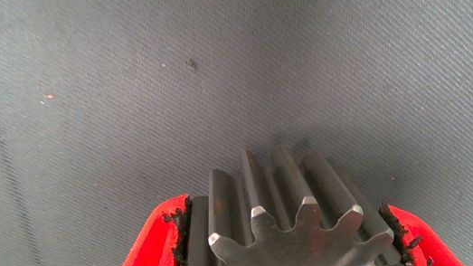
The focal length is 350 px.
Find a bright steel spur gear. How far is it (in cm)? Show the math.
Pixel: (294, 256)
Edge pixels: (189, 243), (392, 243)
Apparent size = 392 - 189 = 203 px
Real size ≈ 4.2 cm
Depth = focal length × real size / apparent size = 350 × 4.2 / 203 = 7.2 cm
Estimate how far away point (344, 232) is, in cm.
7.0
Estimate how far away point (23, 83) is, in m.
0.096
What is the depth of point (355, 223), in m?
0.070
